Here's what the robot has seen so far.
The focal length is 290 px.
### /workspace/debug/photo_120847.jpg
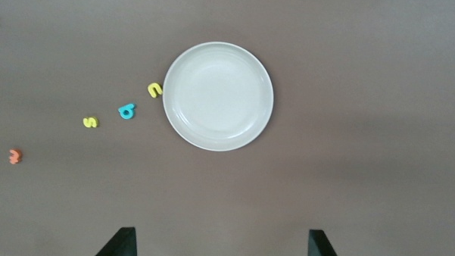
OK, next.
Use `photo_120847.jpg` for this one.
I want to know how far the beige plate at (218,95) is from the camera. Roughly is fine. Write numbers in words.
fifty-five centimetres
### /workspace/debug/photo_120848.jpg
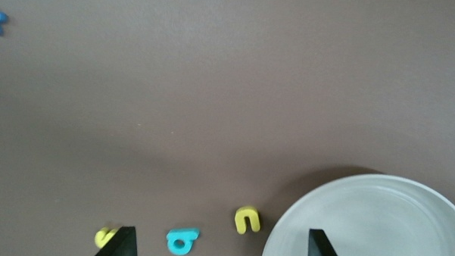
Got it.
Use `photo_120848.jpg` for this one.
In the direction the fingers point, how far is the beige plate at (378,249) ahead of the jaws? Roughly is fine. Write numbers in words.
eleven centimetres
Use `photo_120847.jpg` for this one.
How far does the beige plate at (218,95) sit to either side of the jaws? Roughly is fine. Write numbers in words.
left: three centimetres
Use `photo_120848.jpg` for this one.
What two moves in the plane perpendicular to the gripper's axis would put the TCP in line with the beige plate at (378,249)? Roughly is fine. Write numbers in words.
right: fourteen centimetres, down: seven centimetres
